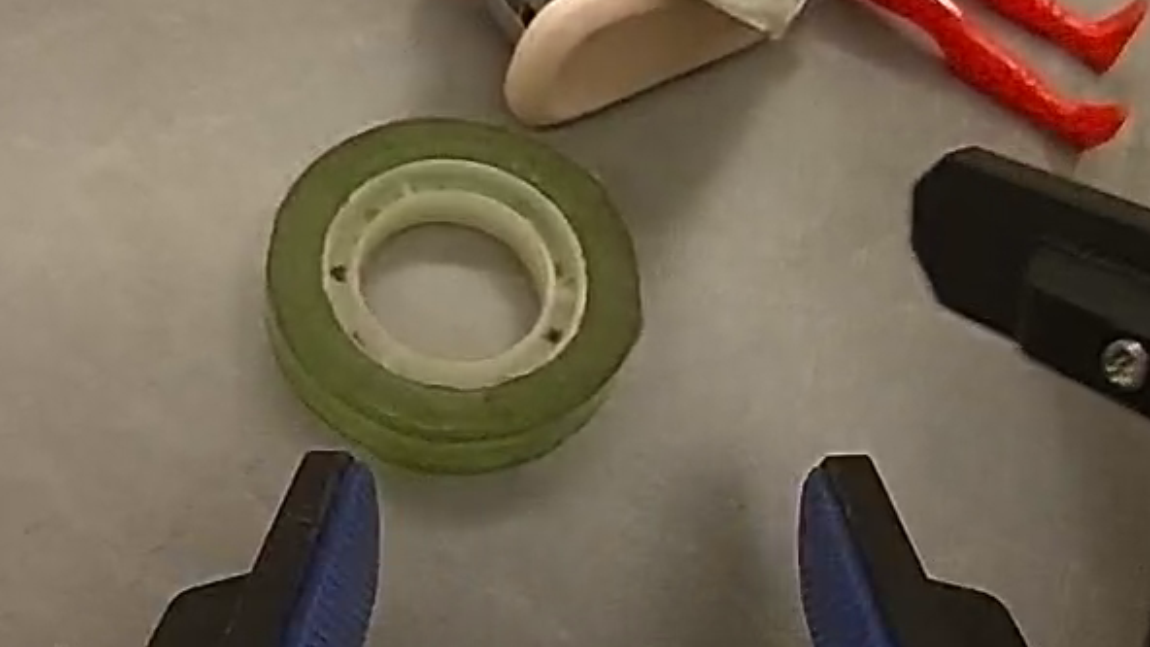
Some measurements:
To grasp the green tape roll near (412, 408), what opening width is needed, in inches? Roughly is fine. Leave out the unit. 2
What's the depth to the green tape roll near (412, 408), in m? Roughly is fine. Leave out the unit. 0.14
